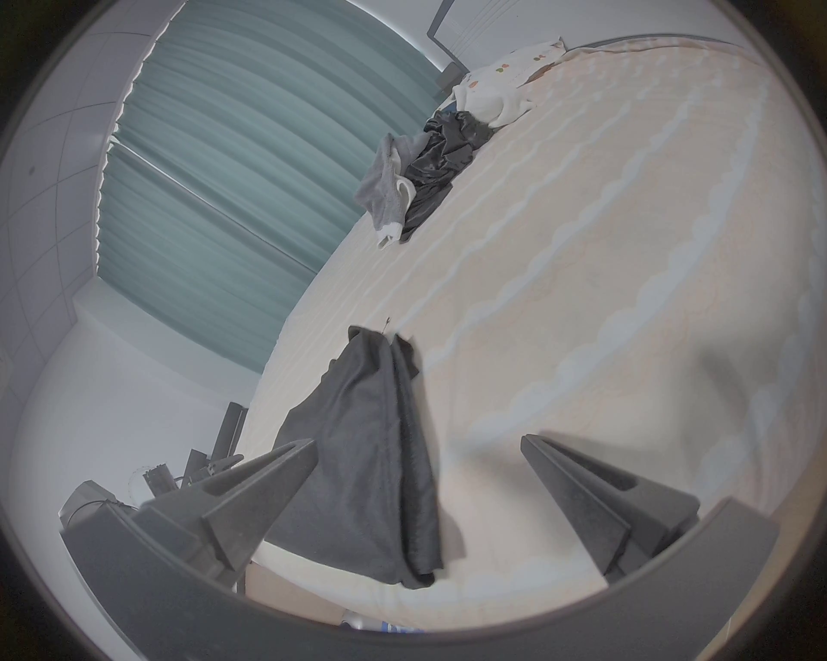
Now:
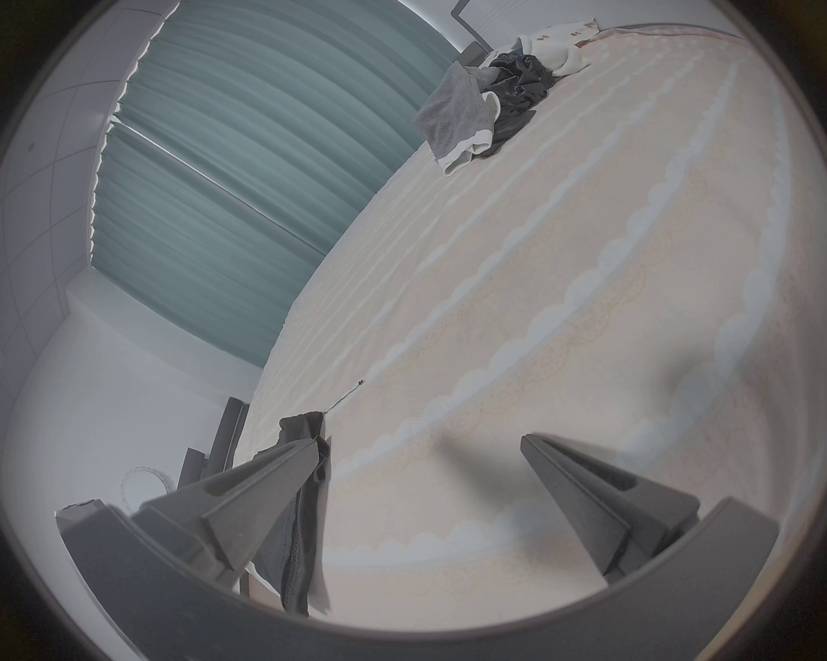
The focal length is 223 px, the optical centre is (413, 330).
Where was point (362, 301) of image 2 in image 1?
[313, 358]
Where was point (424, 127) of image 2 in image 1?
[362, 202]
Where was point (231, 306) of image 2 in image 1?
[230, 317]
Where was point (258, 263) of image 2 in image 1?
[254, 279]
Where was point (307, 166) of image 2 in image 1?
[295, 190]
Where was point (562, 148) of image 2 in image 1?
[426, 268]
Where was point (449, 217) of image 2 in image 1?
[360, 309]
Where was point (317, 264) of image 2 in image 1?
[309, 280]
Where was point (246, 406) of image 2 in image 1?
[245, 410]
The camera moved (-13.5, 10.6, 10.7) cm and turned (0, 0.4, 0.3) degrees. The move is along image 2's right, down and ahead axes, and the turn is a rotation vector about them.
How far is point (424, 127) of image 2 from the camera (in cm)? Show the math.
Match in image 1: (362, 202)
Lens distortion: too large to triangulate
Depth by eye ≈ 33.1 cm
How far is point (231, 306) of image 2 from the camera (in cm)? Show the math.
Match in image 1: (230, 317)
Lens distortion: too large to triangulate
Depth by eye ≈ 170.1 cm
